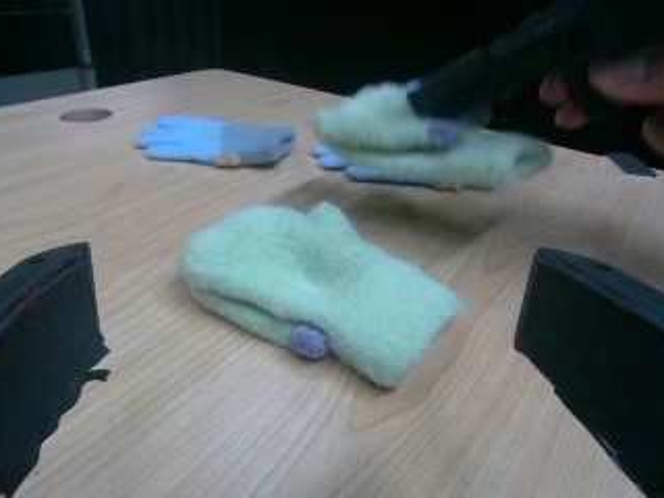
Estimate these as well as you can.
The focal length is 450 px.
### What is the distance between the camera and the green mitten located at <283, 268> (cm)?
Approx. 19.4 centimeters.

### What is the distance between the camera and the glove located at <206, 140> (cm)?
Approx. 36.2 centimeters.

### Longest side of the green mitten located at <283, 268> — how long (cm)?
Approx. 10.5 centimeters.

